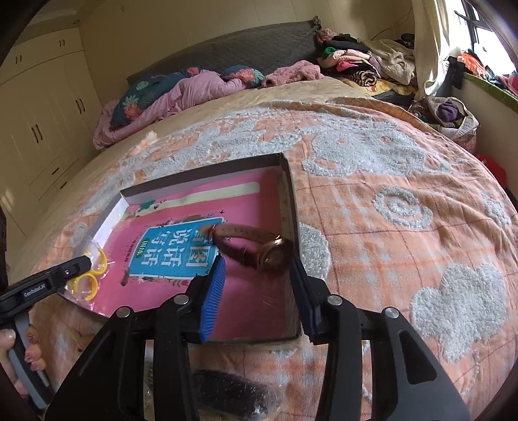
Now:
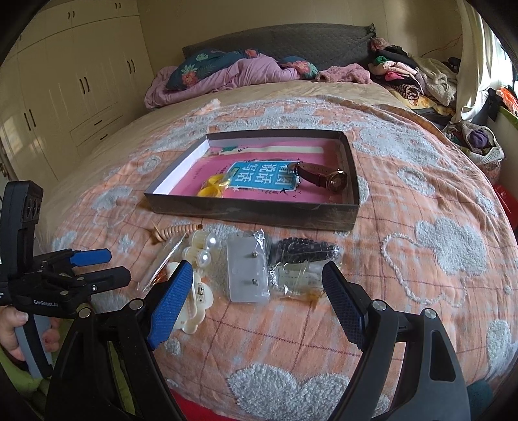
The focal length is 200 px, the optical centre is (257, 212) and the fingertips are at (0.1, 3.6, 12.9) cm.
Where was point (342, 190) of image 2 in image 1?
[285, 269]
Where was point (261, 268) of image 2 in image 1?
out of view
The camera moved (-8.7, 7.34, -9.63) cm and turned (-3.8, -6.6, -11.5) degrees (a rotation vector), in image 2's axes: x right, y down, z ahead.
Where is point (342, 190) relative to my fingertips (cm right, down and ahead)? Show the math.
In image 1: (285, 269)
Lens distortion: small
Without the rotation = (285, 269) rotated by (3.8, 6.6, 11.5) degrees = (297, 263)
Parallax in y = 263 − 190 = 73 px
Pixels from centre = 263 − 212 = 51 px
Depth = (focal length × move down − pixels from centre × move ahead) ÷ parallax = (200 × 7.34 − 51 × (-9.63)) ÷ 73 = (1468 − (-491.13)) ÷ 73 = 1959.13 ÷ 73 = 26.8 cm
Right of the camera ≈ 12.3 cm
Down from the camera ≈ -3.2 cm
From the fingertips = (right, down, depth) − fingertips = (12.3, -3.2, 26.8) − (0.1, 3.6, 12.9) = (12.2, -6.8, 13.9) cm
Between the fingers? no
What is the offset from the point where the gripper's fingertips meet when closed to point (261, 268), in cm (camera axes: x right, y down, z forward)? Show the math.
In image 1: out of view, so can't triangulate
Depth ≈ 17.8 cm
Right of the camera ≈ 0.4 cm
Down from the camera ≈ 5.2 cm
From the fingertips = (right, down, depth) − fingertips = (0.4, 5.2, 17.8) − (0.1, 3.6, 12.9) = (0.3, 1.6, 4.9) cm
Between the fingers? no
